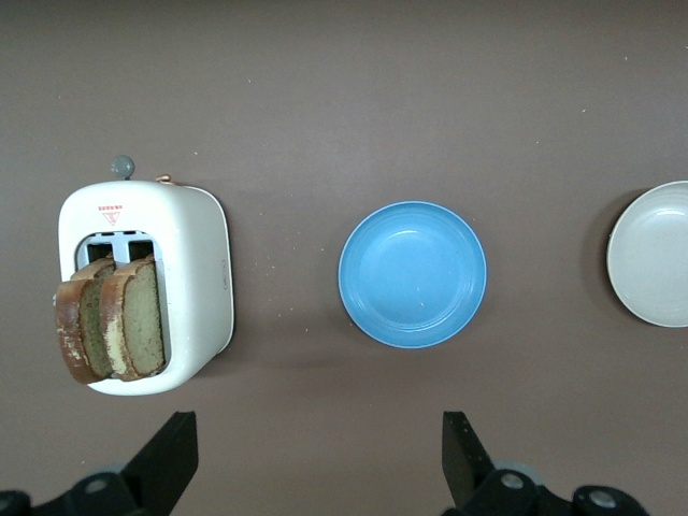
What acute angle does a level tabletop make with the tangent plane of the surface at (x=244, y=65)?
approximately 0 degrees
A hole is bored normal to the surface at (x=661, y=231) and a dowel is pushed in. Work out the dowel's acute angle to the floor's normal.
approximately 1 degree
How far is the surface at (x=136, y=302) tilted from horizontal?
approximately 89 degrees
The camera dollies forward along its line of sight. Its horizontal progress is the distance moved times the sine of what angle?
approximately 5 degrees
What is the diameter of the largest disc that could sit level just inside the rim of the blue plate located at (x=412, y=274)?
approximately 0.19m
